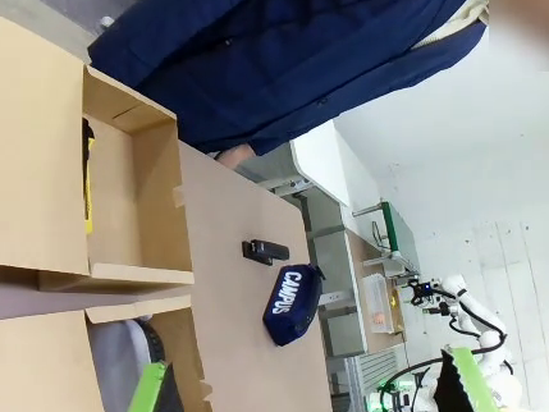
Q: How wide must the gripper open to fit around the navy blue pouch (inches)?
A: about 4.1 in
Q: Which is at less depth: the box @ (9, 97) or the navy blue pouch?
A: the box
